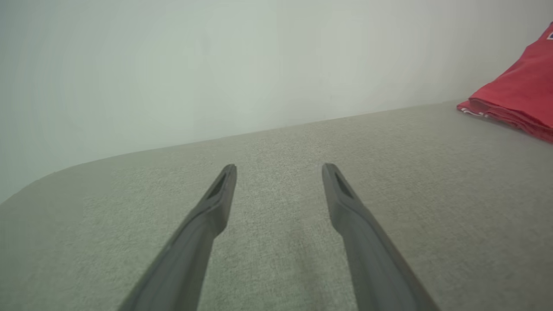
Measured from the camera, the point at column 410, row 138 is 278 millimeters away.
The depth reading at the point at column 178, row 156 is 300 millimeters.
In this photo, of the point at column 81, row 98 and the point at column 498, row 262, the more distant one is the point at column 81, row 98.
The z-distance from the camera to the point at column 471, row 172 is 210 millimeters.
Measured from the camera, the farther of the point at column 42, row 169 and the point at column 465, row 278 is the point at column 42, row 169.
